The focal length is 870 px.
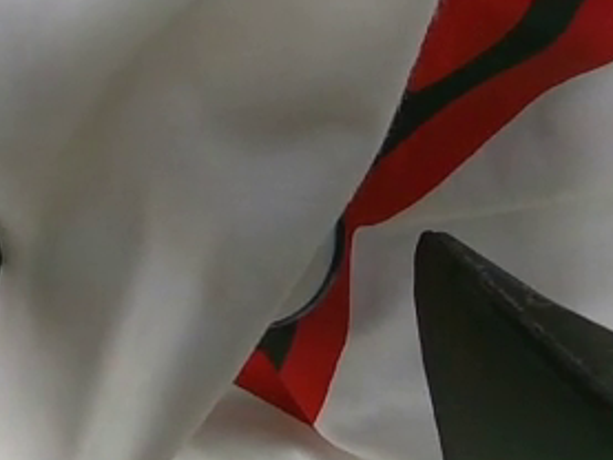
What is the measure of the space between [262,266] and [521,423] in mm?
37

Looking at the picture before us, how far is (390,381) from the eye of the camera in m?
0.172

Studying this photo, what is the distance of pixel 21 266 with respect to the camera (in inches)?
5.00

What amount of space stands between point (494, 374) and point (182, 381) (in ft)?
0.144

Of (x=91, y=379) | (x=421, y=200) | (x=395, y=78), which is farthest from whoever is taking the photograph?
(x=421, y=200)

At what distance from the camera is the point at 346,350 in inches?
6.67

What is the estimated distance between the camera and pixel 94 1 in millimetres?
97

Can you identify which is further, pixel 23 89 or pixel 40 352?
pixel 40 352

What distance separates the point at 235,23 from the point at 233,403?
0.106 metres

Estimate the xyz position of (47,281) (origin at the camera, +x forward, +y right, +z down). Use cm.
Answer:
(12.6, -3.8, 0.8)

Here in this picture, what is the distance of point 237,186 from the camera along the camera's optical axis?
10.9cm

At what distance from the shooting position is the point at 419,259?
147mm

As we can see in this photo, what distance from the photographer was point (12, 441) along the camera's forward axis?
0.474 ft

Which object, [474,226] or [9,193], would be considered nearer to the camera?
[9,193]

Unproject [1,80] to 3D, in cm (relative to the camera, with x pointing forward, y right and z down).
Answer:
(11.0, -4.0, -2.0)

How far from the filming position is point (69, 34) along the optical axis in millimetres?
101

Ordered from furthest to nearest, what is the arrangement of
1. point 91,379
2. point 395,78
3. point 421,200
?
1. point 421,200
2. point 91,379
3. point 395,78

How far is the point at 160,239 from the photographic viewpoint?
114 millimetres

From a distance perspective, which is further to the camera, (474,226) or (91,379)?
(474,226)

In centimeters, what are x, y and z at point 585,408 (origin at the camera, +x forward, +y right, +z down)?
(8.1, 2.5, 1.6)

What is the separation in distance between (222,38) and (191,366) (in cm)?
4.8

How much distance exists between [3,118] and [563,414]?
0.256 feet
